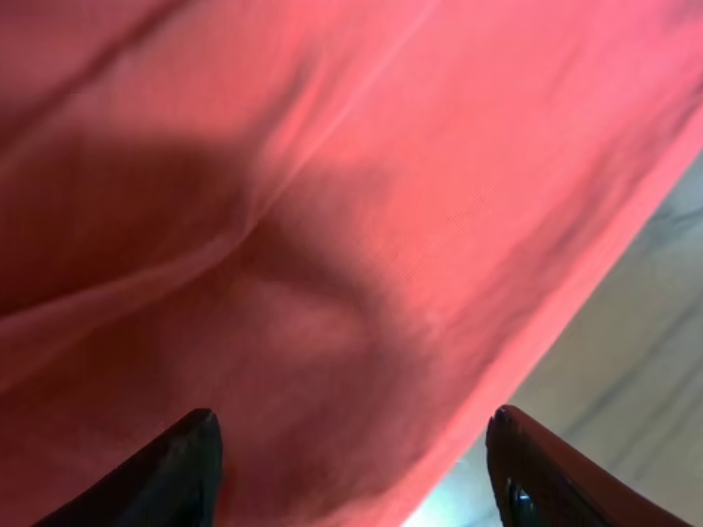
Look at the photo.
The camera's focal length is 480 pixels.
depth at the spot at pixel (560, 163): 14.8 cm
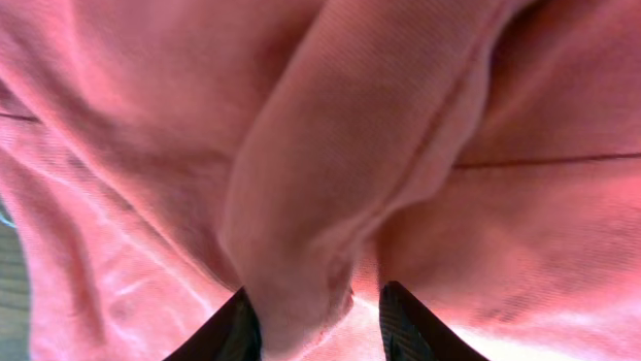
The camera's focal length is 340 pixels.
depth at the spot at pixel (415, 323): 6.8 cm
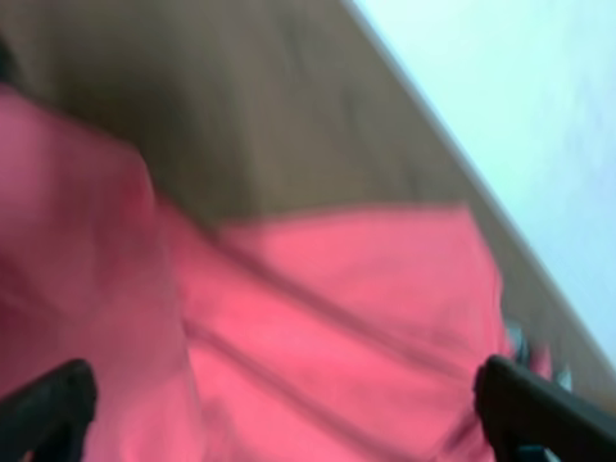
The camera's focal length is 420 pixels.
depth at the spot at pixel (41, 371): 19.7 cm
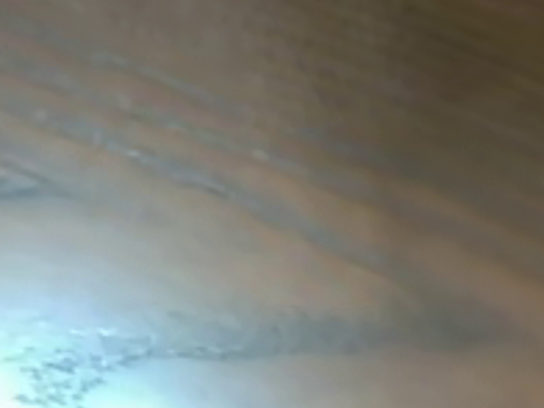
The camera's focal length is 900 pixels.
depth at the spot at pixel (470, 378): 21.5 cm
